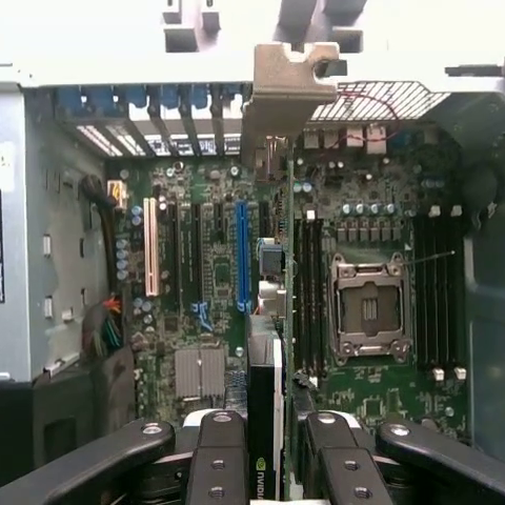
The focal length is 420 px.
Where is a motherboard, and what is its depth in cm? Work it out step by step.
Location: (376, 294)
Endpoints: (123, 289), (462, 282)
Span in the image = √((462 − 123)² + (289 − 282)²) = 339 px
Physical span ≈ 31.2 cm
Depth = focal length × physical span ÷ span in the image = 420 × 31.2 ÷ 339 = 38.7 cm
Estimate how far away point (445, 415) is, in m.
0.385
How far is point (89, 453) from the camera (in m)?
0.087
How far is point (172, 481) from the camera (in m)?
0.094
